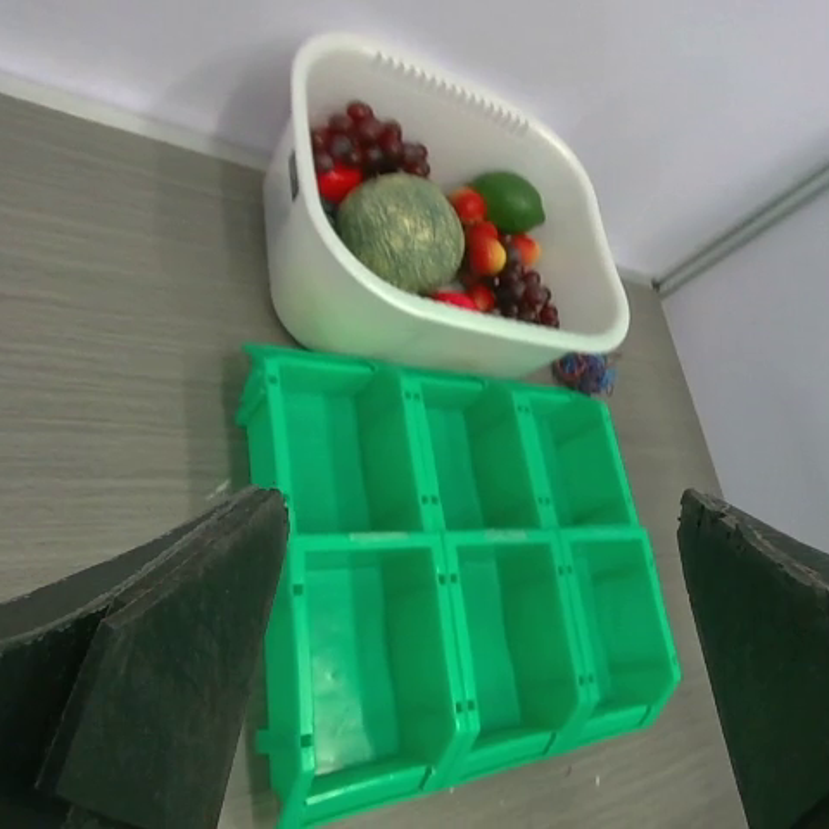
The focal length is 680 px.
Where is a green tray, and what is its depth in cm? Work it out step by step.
Pixel: (546, 660)
Edge pixels: (447, 373), (472, 778)
Size in the image = sqrt((472 - 447)^2 + (778 - 373)^2) = 406 px
True size: about 34.1 cm
Distance from the camera = focal length * true size / size in the image = 680 * 34.1 / 406 = 57.1 cm
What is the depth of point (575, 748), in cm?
61.2
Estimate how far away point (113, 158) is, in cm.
56.4
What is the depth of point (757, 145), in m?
0.83
